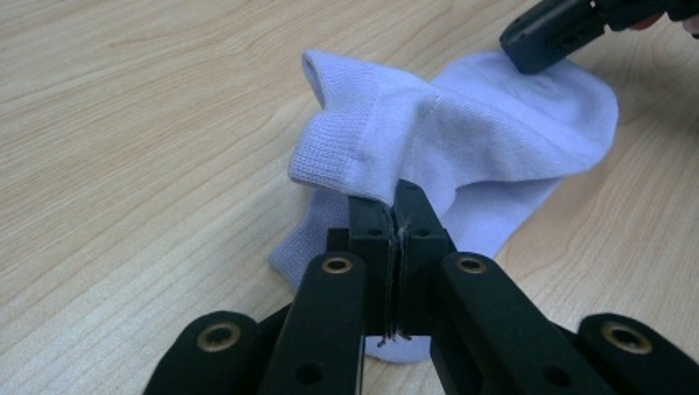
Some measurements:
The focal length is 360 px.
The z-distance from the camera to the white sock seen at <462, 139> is 11.7 centimetres.
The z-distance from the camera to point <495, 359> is 4.9 centimetres.
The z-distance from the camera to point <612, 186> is 17.6 centimetres.
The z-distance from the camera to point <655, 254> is 15.8 centimetres.
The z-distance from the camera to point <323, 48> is 21.0 centimetres.
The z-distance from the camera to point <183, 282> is 13.2 centimetres.
